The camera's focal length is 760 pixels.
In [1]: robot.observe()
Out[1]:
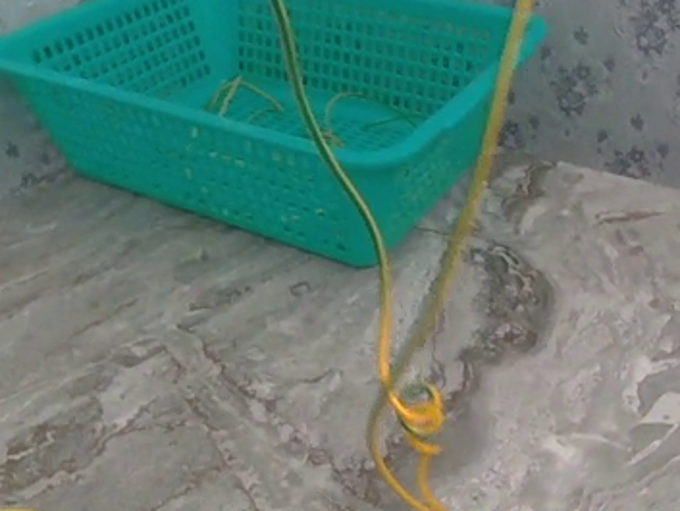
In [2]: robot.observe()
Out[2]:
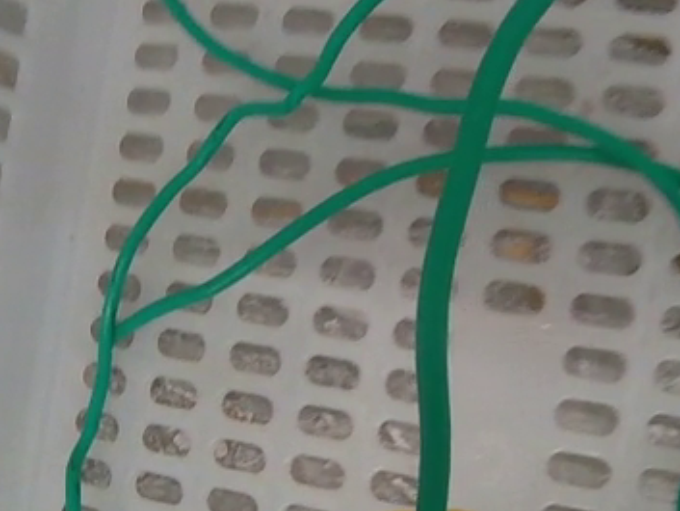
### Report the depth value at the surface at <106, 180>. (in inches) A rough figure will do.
6 in

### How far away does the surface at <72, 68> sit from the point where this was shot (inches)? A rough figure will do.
6 in

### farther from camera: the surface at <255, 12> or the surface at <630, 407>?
the surface at <255, 12>

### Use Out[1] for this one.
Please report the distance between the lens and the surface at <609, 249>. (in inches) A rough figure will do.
20 in

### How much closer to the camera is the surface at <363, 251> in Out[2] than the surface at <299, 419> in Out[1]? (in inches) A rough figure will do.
10 in

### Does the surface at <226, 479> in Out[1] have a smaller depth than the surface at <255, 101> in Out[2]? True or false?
false

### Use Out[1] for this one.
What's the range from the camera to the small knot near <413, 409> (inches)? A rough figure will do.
16 in

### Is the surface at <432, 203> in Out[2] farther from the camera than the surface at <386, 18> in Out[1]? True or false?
false

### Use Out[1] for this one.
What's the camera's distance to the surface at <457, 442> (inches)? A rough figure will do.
15 in

